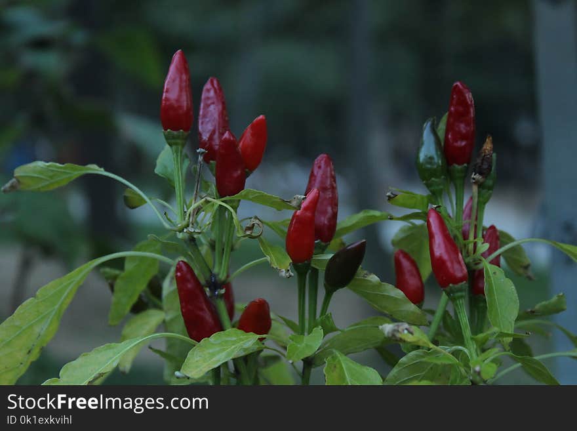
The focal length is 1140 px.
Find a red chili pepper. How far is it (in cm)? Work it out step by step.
Location: (325, 197)
Endpoints: (322, 154), (327, 243)
Apparent span = √((327 − 322)² + (243 − 154)²) = 89 px
True span ≈ 3.6 cm
Depth = focal length × true span ÷ apparent span = 1140 × 3.6 ÷ 89 = 46.1 cm
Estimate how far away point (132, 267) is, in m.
0.485
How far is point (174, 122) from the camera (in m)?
0.460
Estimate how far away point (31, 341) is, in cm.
45.2
